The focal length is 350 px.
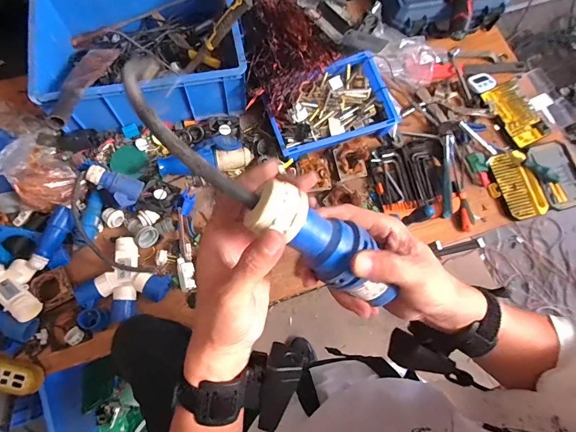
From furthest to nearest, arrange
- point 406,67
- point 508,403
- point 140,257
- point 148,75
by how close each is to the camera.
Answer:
1. point 406,67
2. point 148,75
3. point 140,257
4. point 508,403

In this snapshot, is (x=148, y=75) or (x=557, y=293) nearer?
(x=148, y=75)

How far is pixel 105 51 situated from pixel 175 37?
7.41 inches

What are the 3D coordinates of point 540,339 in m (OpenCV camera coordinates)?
(0.242, 0.119, 0.351)

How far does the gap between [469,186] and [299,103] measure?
507mm

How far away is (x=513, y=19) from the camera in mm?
2101

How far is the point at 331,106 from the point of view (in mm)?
909

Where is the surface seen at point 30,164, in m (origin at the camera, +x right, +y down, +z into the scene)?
(-0.544, -0.109, 0.726)

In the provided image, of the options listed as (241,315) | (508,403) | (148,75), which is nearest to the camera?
(241,315)

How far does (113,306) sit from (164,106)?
526mm

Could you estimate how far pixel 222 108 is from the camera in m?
0.930

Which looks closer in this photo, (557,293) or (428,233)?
(428,233)

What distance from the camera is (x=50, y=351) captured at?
2.489 feet

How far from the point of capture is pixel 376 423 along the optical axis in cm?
39.6

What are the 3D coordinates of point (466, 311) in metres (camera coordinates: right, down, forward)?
(0.149, 0.080, 0.304)

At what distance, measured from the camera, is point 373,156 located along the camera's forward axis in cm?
97.2

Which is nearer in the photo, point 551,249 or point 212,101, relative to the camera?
point 212,101

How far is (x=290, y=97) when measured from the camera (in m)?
0.901

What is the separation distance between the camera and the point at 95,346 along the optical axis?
792 millimetres

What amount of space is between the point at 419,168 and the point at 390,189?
0.346ft

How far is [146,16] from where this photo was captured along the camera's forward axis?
0.984 metres

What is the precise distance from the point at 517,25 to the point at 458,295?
2.476 meters

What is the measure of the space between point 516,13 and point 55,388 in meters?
2.856
